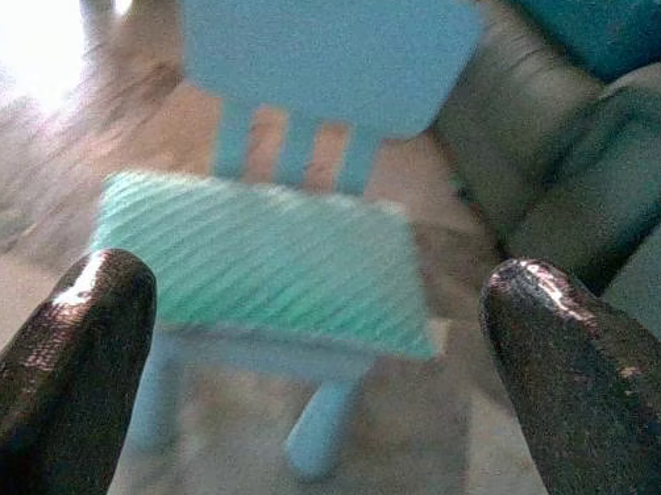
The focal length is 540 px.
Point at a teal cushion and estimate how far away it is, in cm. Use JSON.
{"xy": [289, 263], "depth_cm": 65.1}
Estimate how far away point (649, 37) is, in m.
0.970
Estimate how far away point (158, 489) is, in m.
0.812
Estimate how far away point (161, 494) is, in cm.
80.9
